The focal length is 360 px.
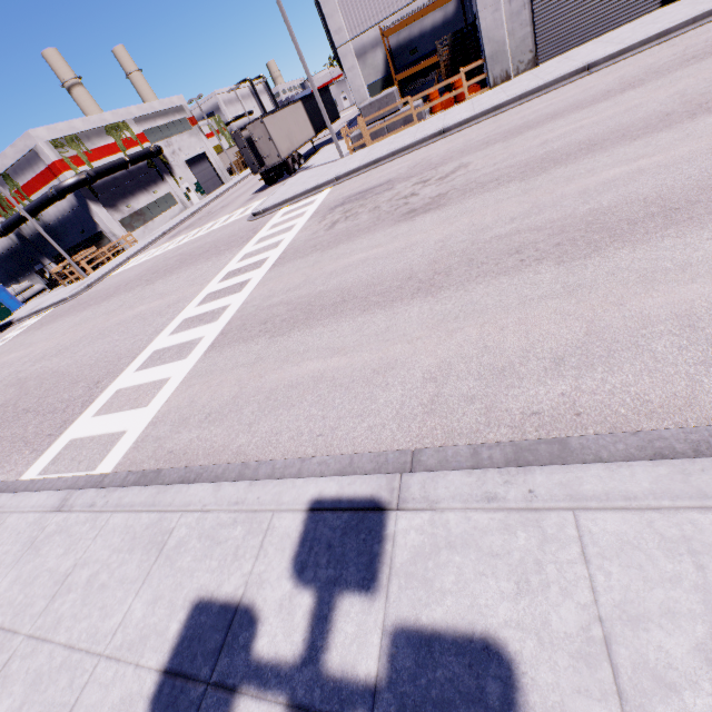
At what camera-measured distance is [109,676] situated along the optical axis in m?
2.85

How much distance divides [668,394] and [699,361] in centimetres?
46

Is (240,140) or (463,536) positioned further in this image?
(240,140)

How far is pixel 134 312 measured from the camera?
542 inches

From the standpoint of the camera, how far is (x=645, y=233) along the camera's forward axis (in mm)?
4637

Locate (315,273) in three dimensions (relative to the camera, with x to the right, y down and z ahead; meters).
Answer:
(-0.99, -2.01, 8.65)

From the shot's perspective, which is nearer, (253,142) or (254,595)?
(254,595)

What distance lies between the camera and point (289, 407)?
4996mm

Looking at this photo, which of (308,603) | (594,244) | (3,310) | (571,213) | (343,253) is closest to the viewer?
(308,603)

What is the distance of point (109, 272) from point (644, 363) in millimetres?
32770

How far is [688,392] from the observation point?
2.91m

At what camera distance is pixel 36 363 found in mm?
14172

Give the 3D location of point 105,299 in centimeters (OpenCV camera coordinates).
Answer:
(-1335, -299, 1894)

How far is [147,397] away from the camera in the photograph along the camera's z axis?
285 inches

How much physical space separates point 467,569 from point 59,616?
403cm

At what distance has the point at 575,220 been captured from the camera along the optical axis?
556 cm

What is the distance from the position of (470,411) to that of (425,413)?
18.7 inches

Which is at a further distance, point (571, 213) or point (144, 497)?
point (571, 213)

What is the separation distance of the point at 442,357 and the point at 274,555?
2.83m

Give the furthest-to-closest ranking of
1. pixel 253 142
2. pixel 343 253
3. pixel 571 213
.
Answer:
pixel 253 142
pixel 343 253
pixel 571 213

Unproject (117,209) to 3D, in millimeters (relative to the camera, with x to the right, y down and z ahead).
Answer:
(-23817, -14601, 35531)

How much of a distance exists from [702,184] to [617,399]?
414cm

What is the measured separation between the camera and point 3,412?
10820mm
